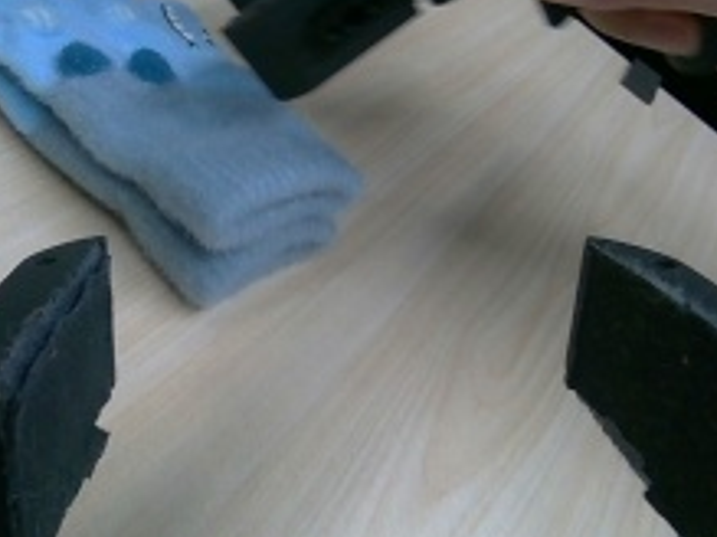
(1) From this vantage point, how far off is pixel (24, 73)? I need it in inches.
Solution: 6.8 in.
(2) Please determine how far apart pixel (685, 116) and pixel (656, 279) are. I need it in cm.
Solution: 39.3 cm.
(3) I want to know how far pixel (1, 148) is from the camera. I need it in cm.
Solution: 17.8 cm.
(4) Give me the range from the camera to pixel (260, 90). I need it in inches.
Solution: 8.1 in.
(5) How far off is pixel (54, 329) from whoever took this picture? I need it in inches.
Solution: 3.0 in.
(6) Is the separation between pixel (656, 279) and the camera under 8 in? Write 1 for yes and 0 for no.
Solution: 1
